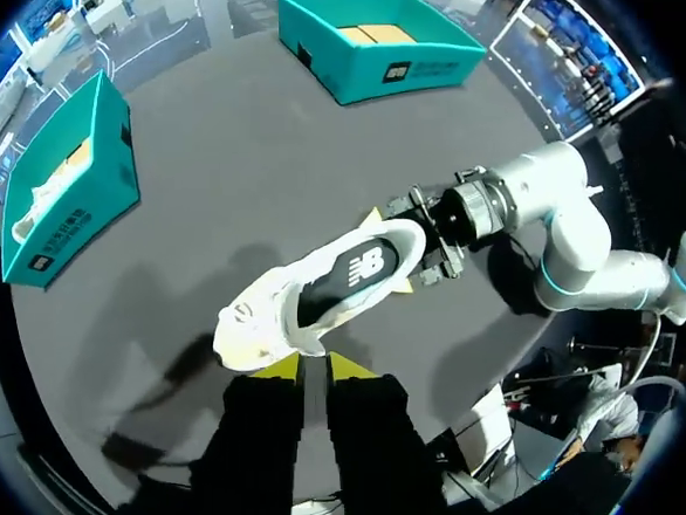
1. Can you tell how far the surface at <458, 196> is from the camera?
9.2 inches
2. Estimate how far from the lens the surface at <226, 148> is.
13.9 inches
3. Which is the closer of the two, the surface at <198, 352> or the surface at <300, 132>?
the surface at <198, 352>
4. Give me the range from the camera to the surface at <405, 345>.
13.9 inches
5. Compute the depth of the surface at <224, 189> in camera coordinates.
13.5 inches
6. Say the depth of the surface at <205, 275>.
12.5 inches
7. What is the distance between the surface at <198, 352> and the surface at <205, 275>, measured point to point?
4.6 inches
